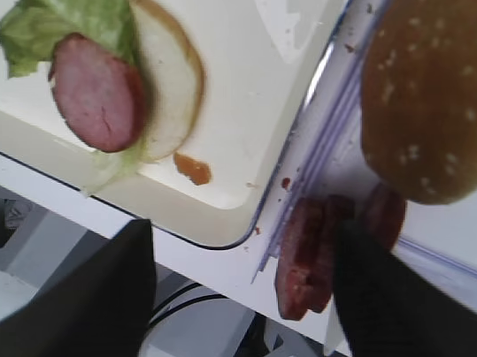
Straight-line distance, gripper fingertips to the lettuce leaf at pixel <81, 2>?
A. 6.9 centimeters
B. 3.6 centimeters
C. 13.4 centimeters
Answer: C. 13.4 centimeters
